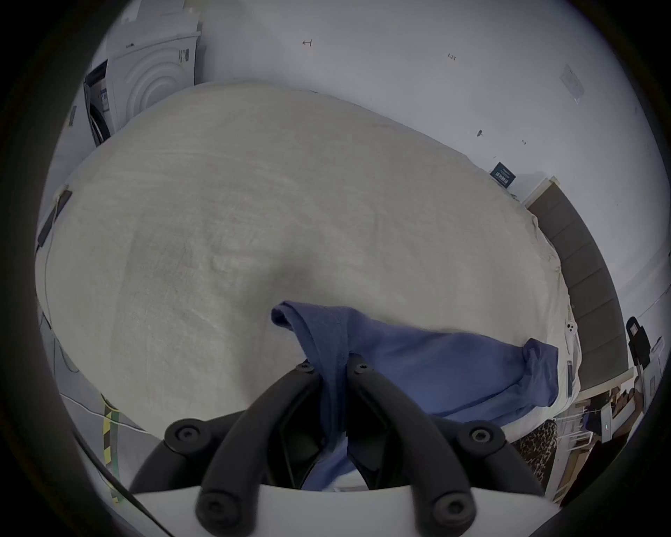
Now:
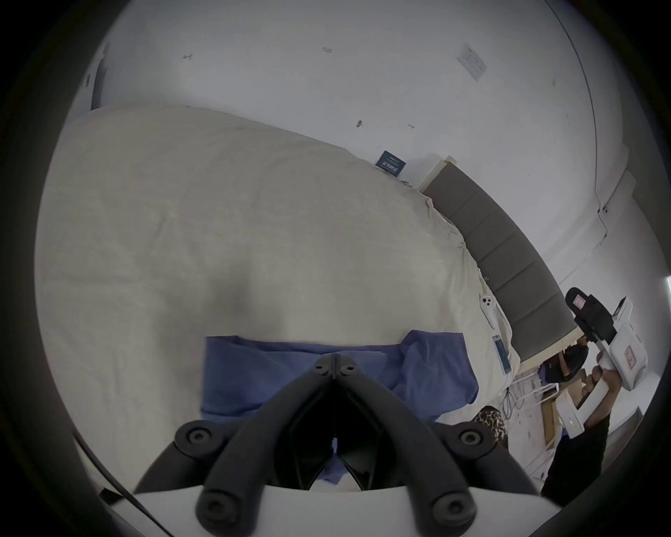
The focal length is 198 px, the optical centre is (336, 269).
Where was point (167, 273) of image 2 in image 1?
[396, 267]
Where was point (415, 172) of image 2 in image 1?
[523, 187]
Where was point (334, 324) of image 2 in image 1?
[494, 324]
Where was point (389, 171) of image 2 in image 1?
[501, 182]
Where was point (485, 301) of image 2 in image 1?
[569, 327]
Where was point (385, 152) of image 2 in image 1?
[499, 163]
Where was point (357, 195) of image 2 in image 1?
[491, 211]
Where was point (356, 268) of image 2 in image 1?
[502, 281]
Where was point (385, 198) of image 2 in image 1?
[507, 215]
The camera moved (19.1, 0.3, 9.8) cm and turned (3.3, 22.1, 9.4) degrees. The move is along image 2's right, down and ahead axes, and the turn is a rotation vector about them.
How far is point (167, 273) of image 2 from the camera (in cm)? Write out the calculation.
In image 1: (396, 267)
Lens distortion: too large to triangulate
Depth ≈ 19.3 cm
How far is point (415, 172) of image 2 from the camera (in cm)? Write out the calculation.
In image 1: (523, 187)
Lens distortion: too large to triangulate
Depth ≈ 115.5 cm
